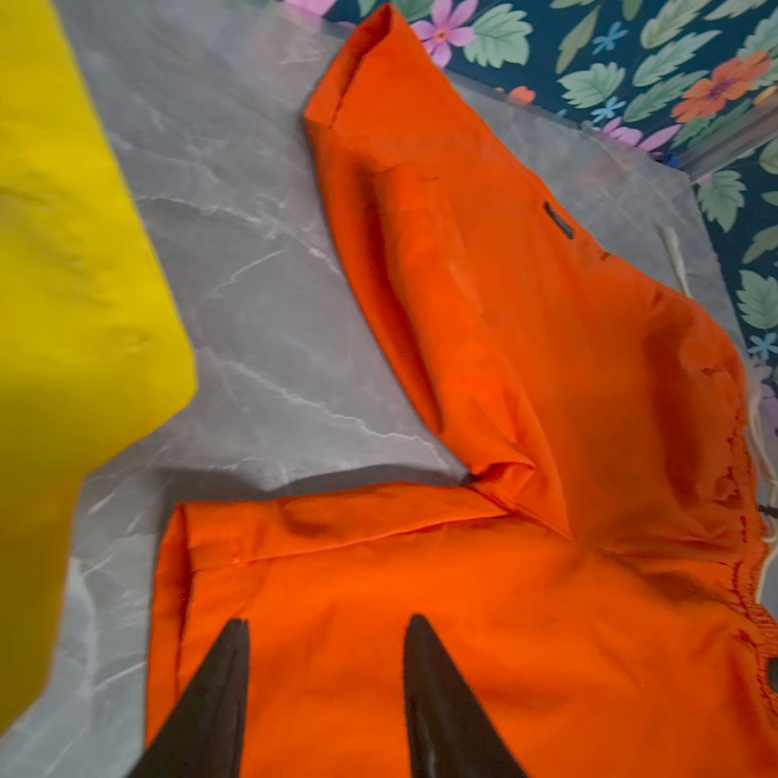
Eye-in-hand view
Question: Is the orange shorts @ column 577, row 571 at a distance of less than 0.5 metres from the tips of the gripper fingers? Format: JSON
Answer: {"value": true}

